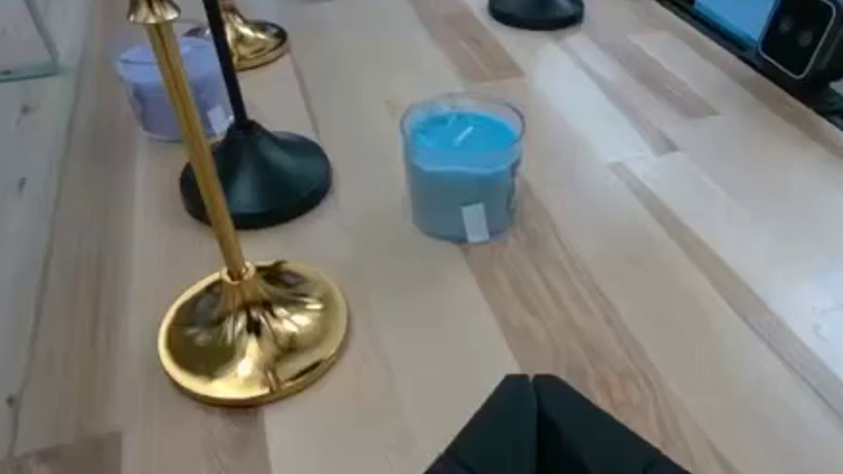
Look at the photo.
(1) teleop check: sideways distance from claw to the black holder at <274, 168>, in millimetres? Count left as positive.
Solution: 105
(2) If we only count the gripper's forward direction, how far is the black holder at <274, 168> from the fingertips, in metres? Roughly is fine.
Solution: 0.19
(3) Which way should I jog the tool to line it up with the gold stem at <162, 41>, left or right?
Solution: left
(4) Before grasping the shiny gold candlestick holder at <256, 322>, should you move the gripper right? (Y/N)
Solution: N
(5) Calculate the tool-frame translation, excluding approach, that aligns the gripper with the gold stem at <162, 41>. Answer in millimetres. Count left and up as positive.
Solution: (90, 63)
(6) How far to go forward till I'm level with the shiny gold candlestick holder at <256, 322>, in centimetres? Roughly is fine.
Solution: 11
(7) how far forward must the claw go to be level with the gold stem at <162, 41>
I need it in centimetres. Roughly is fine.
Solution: 7
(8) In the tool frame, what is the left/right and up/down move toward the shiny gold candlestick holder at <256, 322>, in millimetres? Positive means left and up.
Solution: (88, -28)
